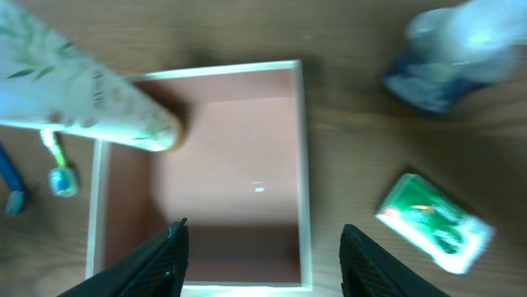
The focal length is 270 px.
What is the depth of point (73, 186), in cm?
33.8
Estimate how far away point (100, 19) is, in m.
0.385
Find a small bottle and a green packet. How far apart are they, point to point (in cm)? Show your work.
Small bottle: at (459, 58), depth ≈ 20.0 cm
Green packet: at (447, 231), depth ≈ 25.2 cm
Gap across the image ≈ 15.0 cm
Depth gap = 25.2 - 20.0 = 5.2 cm
Distance = √(gap across the image² + depth gap²) = √(15.0² + 5.2²) = 15.9 cm
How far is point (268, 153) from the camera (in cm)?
31.7
